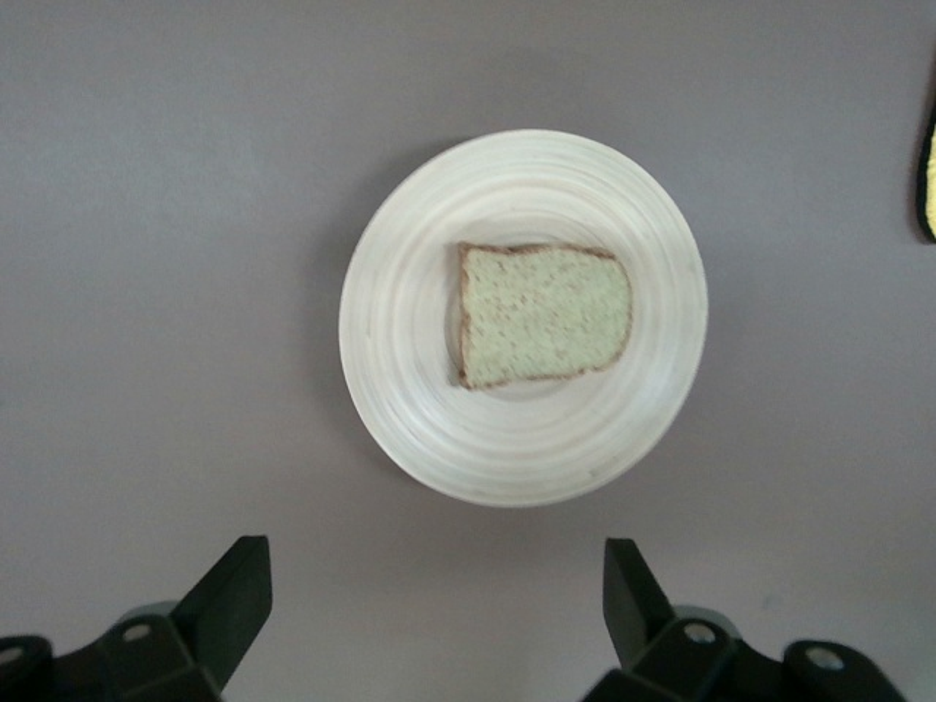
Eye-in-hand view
What lateral offset do the fingertips have to make up to be aligned with the plate seen at column 411, row 397? Tell me briefly.
=> About 0.039 meters left, I think.
Range to the plate seen at column 411, row 397? Tell me briefly.
=> Around 0.459 meters.
For the gripper to line up with the plate seen at column 411, row 397, what vertical move in the gripper's frame is needed? Tell me briefly.
=> Roughly 0.004 meters up.
